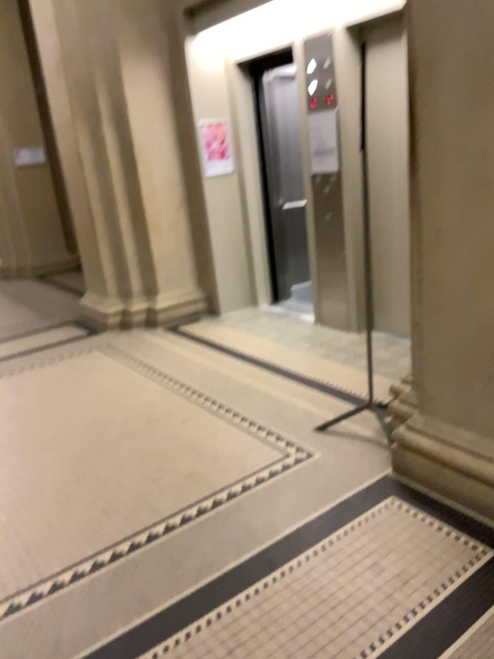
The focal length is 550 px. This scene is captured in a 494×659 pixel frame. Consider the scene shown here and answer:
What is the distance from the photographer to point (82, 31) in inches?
184

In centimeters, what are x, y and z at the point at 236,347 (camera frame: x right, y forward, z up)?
(-7, 411, -19)

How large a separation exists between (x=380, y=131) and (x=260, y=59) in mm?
1489

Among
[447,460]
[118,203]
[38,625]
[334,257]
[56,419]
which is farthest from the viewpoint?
[118,203]

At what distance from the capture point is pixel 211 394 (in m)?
3.39

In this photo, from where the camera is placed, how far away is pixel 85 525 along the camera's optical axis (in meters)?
2.30

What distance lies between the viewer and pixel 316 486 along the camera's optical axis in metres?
2.40

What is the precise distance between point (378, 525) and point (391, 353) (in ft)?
5.28

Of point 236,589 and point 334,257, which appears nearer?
point 236,589

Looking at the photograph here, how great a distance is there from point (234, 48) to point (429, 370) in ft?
11.5

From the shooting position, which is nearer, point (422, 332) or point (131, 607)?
point (131, 607)

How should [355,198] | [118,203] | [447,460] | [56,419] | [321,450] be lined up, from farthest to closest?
[118,203] → [355,198] → [56,419] → [321,450] → [447,460]

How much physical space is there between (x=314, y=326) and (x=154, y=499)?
2.28 meters

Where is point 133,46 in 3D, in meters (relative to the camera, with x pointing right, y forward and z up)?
(-0.93, 4.59, 2.29)

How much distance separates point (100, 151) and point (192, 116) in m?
0.89

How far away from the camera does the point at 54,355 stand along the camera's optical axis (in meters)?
4.32

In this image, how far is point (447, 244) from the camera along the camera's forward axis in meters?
2.14

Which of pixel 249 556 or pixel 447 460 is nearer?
pixel 249 556

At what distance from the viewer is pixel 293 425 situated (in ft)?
9.62

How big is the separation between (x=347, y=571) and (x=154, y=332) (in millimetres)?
3102

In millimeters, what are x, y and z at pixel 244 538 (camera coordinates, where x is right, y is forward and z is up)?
(-6, 2139, -835)

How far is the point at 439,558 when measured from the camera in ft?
6.34

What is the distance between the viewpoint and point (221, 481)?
8.22 feet
